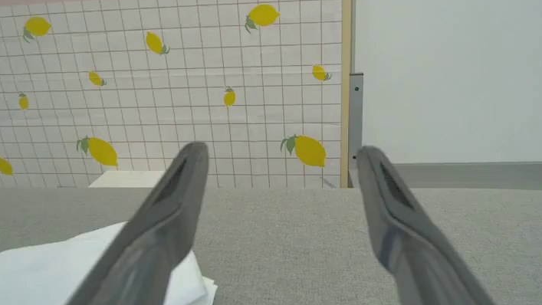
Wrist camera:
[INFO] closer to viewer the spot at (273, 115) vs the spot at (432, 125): the spot at (273, 115)
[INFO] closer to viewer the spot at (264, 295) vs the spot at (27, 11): the spot at (264, 295)
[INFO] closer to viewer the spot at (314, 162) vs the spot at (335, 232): the spot at (335, 232)
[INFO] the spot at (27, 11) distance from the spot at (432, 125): 116.5 cm
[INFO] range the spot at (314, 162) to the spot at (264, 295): 71.3 cm
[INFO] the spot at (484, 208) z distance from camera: 44.0 cm
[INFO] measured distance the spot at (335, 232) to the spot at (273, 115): 60.4 cm
